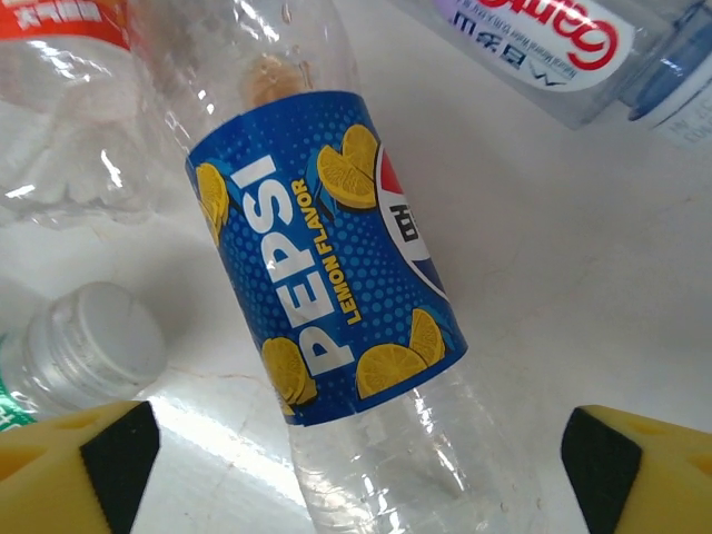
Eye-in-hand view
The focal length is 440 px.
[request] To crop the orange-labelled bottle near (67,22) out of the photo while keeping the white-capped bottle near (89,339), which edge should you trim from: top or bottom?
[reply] Top.
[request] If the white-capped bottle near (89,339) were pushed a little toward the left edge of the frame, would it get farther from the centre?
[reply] Yes.
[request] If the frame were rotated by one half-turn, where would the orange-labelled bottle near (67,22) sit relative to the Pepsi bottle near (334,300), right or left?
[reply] Right.
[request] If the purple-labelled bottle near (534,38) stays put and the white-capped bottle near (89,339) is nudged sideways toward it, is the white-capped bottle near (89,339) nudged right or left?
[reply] Right.
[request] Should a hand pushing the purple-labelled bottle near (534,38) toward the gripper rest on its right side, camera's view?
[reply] Yes.
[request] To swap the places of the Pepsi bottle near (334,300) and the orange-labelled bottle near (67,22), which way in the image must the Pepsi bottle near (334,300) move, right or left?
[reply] Left.
